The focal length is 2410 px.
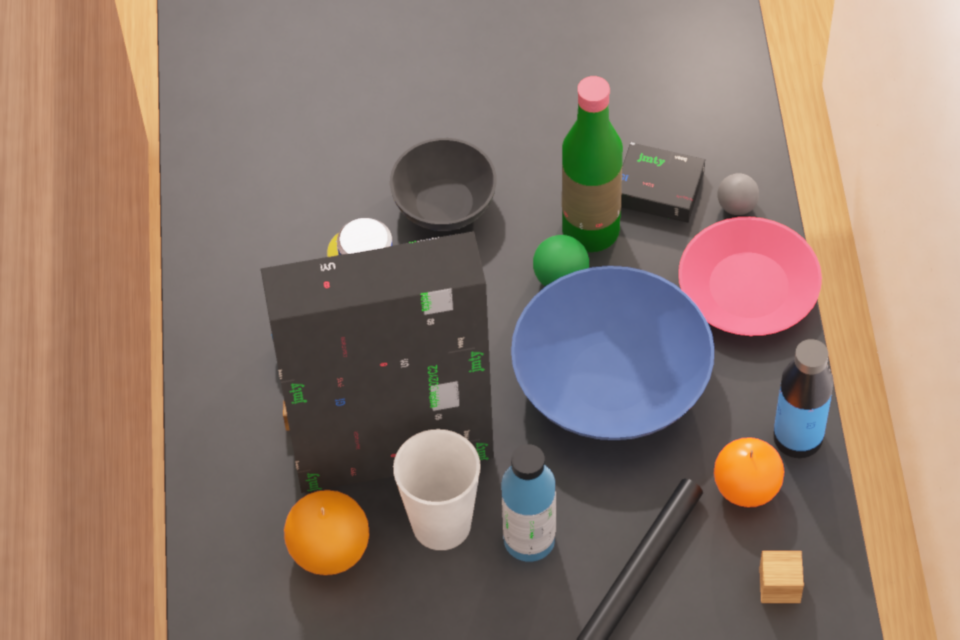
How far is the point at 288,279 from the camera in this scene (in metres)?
2.09

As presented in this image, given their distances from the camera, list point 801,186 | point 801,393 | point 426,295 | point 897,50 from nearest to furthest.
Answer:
1. point 426,295
2. point 801,393
3. point 897,50
4. point 801,186

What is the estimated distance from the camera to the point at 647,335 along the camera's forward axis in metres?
2.40

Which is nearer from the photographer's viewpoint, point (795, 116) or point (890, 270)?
point (890, 270)

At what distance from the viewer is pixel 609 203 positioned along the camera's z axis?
2.40m

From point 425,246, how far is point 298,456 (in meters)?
0.28

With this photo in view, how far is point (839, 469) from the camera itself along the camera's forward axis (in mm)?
2321

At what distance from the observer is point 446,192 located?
2.51m

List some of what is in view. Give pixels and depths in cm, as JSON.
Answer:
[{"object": "ball", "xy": [559, 258], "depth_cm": 239.8}]

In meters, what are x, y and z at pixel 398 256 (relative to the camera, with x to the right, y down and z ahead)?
(-0.071, -0.055, 2.098)

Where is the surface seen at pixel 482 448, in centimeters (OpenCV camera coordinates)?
(0.2, 12.4, 231.7)

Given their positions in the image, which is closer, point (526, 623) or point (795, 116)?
point (526, 623)

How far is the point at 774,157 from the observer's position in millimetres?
2526

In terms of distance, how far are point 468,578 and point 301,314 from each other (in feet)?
1.15

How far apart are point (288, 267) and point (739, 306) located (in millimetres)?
539

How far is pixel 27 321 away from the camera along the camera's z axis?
2368 millimetres

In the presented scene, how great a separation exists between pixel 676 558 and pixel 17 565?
0.61 metres

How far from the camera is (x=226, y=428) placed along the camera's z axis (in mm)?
2364
